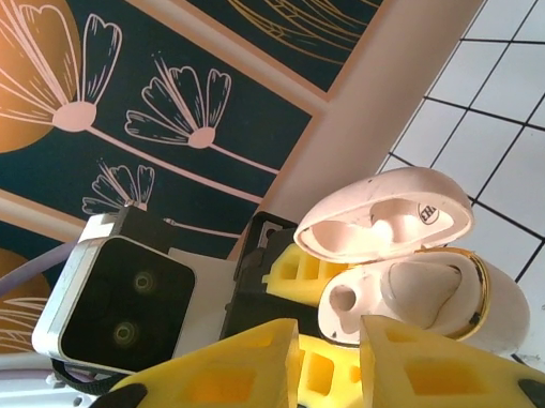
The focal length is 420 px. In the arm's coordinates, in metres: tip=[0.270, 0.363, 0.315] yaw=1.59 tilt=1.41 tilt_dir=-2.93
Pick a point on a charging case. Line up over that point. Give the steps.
Charging case: at (384, 225)
Going straight down, the gripper lands: right of the picture
Error right in the picture ≈ 0.014 m, ignoring height (the point only appears left of the landing spot because of the viewpoint)
Error up in the picture ≈ 0.030 m
Picture right, in the arm's axes = (cos(yaw), sin(yaw)) = (cos(1.59), sin(1.59)) = (-0.019, 1.000)
Picture up, in the arm's axes = (-sin(yaw), cos(yaw)) = (-1.000, -0.019)
Move = error right * picture right + error up * picture up = 0.014 * (-0.019, 1.000) + 0.030 * (-1.000, -0.019) = (-0.030, 0.013) m
Goal = tip + move = (0.270, 0.363) + (-0.030, 0.013) = (0.240, 0.376) m
Distance to move = sqrt((-0.030)^2 + 0.013^2) = 0.033 m
Lined up before the move (within 0.02 m)? 0.033 >= 0.02, so no
